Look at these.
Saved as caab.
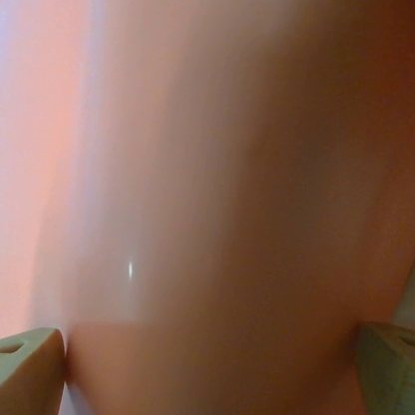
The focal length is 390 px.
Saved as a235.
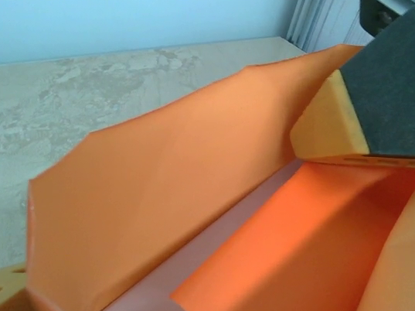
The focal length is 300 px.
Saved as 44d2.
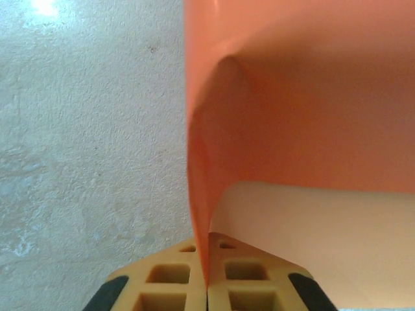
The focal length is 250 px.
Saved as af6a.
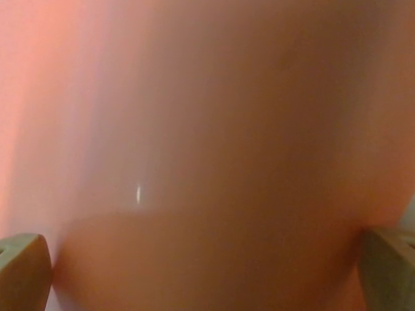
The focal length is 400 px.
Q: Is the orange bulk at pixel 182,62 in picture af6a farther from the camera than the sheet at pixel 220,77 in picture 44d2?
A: no
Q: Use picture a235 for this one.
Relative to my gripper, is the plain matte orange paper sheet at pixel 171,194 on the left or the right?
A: left
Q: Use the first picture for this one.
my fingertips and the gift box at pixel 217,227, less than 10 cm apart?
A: yes
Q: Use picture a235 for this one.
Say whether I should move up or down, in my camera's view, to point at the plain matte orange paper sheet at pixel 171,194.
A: up
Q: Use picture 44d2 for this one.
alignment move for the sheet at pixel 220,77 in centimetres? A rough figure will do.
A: right by 1 cm and up by 5 cm
